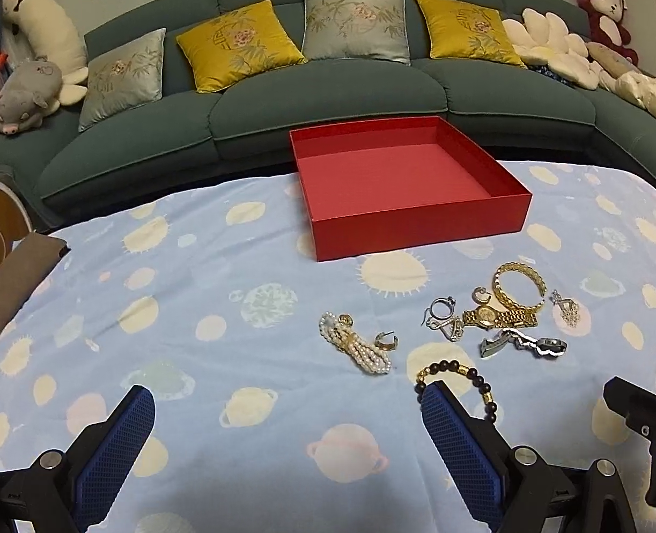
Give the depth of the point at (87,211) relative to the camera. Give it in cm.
About 97.6 centimeters from the camera.
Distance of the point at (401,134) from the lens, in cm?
48.6 centimeters from the camera.
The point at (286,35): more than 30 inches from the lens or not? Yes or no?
yes
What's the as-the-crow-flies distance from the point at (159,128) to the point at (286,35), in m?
It's about 0.658 meters.
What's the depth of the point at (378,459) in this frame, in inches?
About 7.3 inches from the camera.
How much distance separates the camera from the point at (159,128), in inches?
It's 33.8 inches away.
